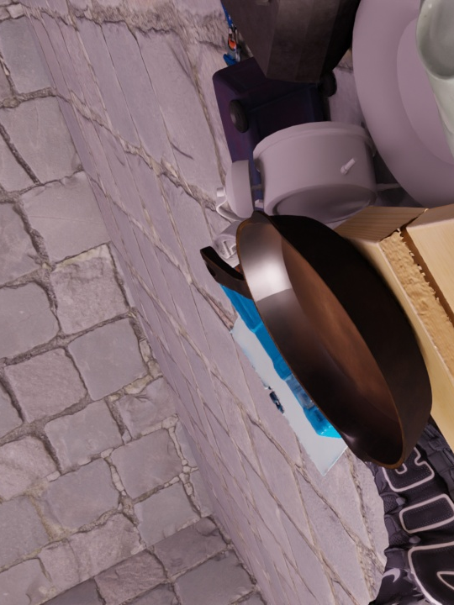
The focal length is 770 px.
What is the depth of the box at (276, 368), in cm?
91.2
